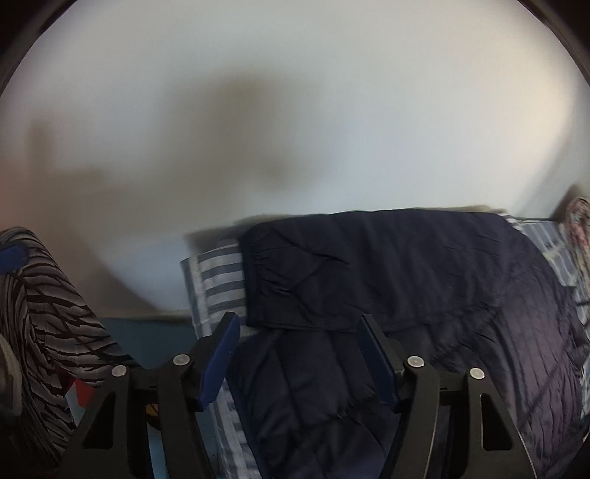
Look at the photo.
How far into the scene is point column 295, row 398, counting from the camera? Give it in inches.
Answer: 6.9 inches
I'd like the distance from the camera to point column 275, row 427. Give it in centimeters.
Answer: 15.7 centimeters
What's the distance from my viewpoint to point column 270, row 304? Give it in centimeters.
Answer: 23.5 centimeters
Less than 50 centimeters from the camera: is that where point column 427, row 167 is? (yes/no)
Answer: yes
